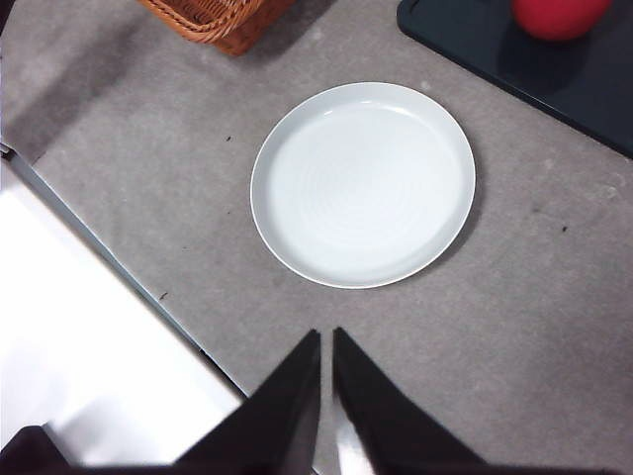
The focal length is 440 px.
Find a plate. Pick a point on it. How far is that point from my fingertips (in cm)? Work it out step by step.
Where the fingertips would meet: at (327, 343), depth: about 12.3 cm
Plate: at (363, 184), depth: about 38.1 cm
Ahead = object depth - fingertip depth = 38.1 - 12.3 = 25.8 cm
Right of the fingertips: about 3.2 cm
Down from the fingertips: about -7.4 cm
Straight-line distance = sqrt(ahead^2 + right^2 + down^2) = sqrt(25.8^2 + 3.2^2 + (-7.4)^2) = 27.0 cm
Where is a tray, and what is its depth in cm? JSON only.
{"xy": [534, 69], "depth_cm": 38.0}
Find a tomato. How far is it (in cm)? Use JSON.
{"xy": [556, 16], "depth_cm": 34.2}
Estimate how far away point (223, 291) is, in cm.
38.0
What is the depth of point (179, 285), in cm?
39.0
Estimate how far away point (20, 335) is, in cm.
40.6
